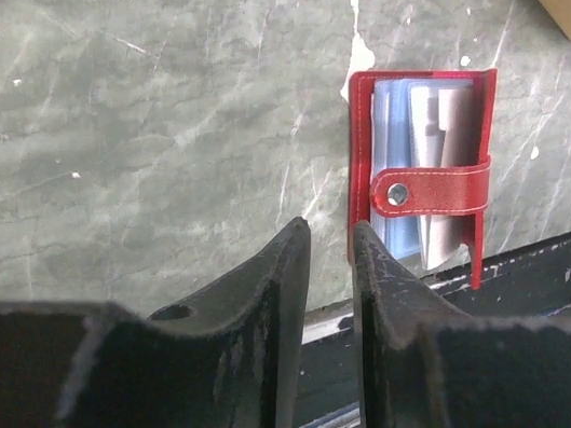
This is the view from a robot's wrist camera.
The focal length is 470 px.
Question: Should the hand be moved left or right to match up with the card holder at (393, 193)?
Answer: Right

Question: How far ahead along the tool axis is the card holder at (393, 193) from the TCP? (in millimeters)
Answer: 37 mm

